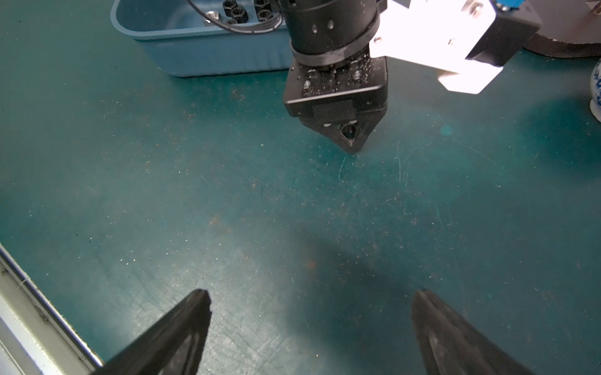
I'm teleoperating. How do I nudge the gripper in its own frame to get to the tiny black hexagonal metal nut at (261, 12)?
A: left by 2.6 inches, up by 6.3 inches, forward by 12.4 inches B: left by 2.6 inches, down by 6.3 inches, forward by 12.4 inches C: right by 2.6 inches, up by 6.3 inches, forward by 12.4 inches D: right by 2.6 inches, down by 6.3 inches, forward by 12.4 inches
A

Where is the blue-grey storage box at (191, 48) left-right relative to the gripper fingers, and how far?
A: left by 5.2 inches B: right by 5.2 inches
A

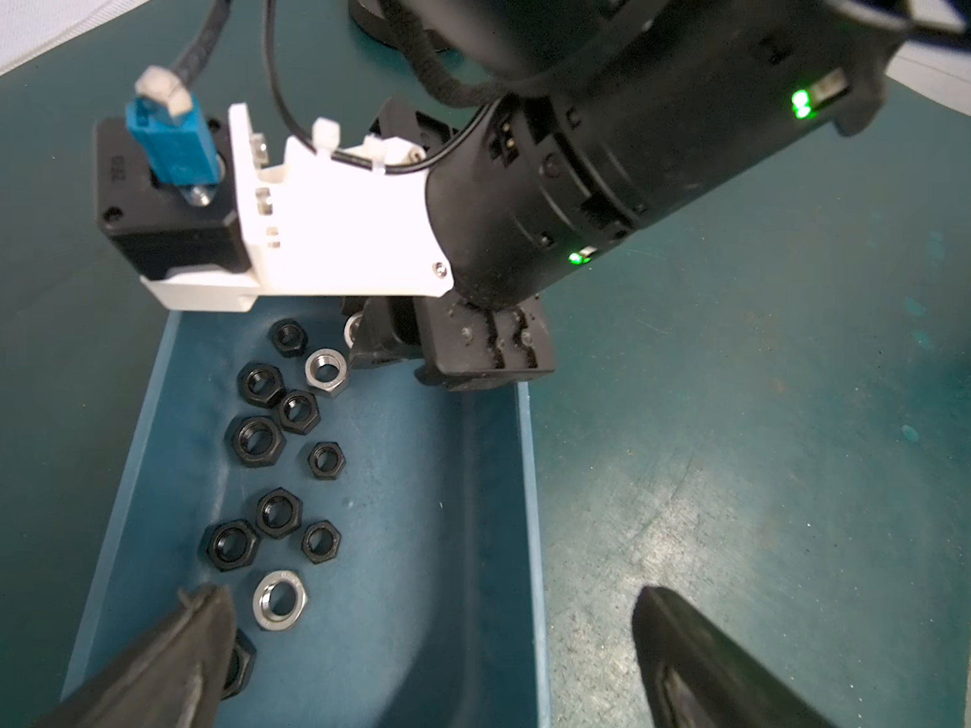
I'm teleoperating. How do I nudge the gripper in its own frame to get to the shallow blue-grey plastic storage box at (404, 671)?
A: left by 0.5 inches, up by 4.8 inches, forward by 2.3 inches B: left by 0.5 inches, down by 4.8 inches, forward by 2.3 inches
B

Where is the black nut at (277, 517) left-right relative to the gripper fingers, and how far?
A: left by 3.2 inches B: right by 3.2 inches
A

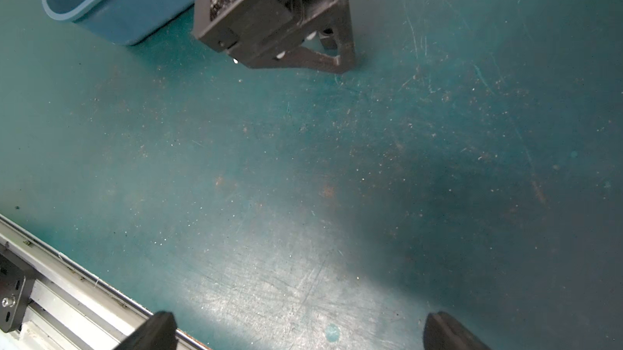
I'm teleoperating. How do I nudge the gripper in its own frame to get to the blue-grey storage box at (121, 1)?
A: left by 6.6 inches, up by 4.7 inches, forward by 9.0 inches B: right by 6.6 inches, up by 4.7 inches, forward by 9.0 inches C: left by 6.6 inches, down by 4.7 inches, forward by 9.0 inches D: right by 6.6 inches, down by 4.7 inches, forward by 9.0 inches
A

